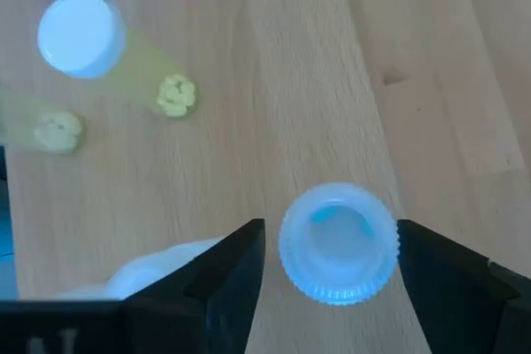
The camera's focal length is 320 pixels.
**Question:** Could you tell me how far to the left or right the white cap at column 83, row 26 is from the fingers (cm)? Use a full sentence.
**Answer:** Relative to the jaws, the side-to-side position of the white cap at column 83, row 26 is 8.2 cm left.

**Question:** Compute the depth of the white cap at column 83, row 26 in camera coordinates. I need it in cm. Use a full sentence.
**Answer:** The estimated depth of the white cap at column 83, row 26 from the camera is 10.1 cm.

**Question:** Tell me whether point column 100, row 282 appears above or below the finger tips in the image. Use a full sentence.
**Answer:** Point column 100, row 282 appears below the finger tips in the image.

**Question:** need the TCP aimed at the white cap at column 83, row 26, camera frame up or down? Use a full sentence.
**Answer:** The gripper, to aim squarely at the white cap at column 83, row 26, must move in the image up.

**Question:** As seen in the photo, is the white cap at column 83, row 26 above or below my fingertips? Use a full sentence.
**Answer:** The white cap at column 83, row 26 appears above the fingertips in the photo.

